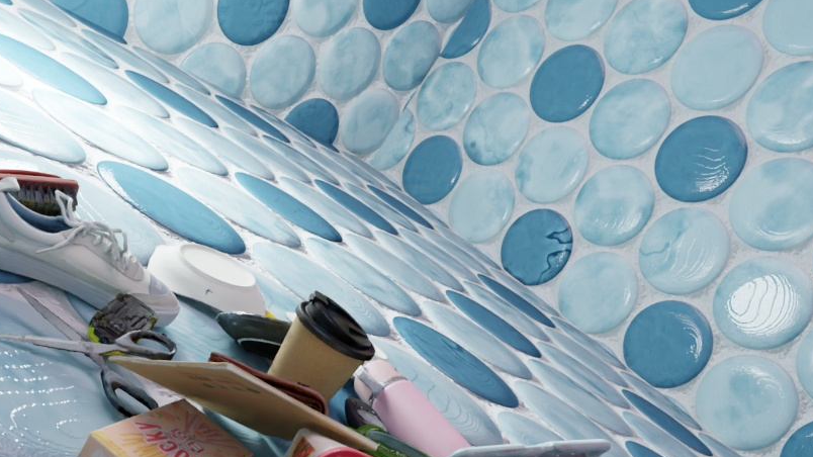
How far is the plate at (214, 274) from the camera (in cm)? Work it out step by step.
Edges: (147, 264), (266, 306)
Actual size across the line of sight ≈ 16.3 cm
Size in pixels = sqrt((266 - 147)^2 + (306 - 264)^2) = 126 px
Focal length ≈ 930 px
Depth = focal length * actual size / size in pixels = 930 * 16.3 / 126 = 120.3 cm
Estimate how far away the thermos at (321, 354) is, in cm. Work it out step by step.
Edges: (329, 297), (286, 380)
Actual size across the line of sight ≈ 9.6 cm
Size in pixels = sqrt((329 - 286)^2 + (380 - 297)^2) = 93 px
Depth = focal length * actual size / size in pixels = 930 * 9.6 / 93 = 96.0 cm
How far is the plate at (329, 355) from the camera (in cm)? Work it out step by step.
Edges: (287, 314), (376, 356)
Actual size across the line of sight ≈ 13.5 cm
Size in pixels = sqrt((376 - 287)^2 + (356 - 314)^2) = 98 px
Depth = focal length * actual size / size in pixels = 930 * 13.5 / 98 = 128.1 cm
